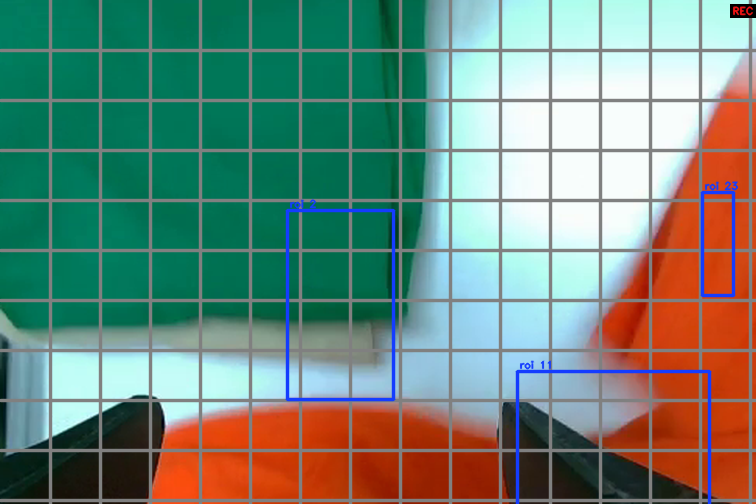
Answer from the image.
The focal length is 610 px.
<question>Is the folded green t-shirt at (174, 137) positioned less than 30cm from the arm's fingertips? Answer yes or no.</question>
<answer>Yes.</answer>
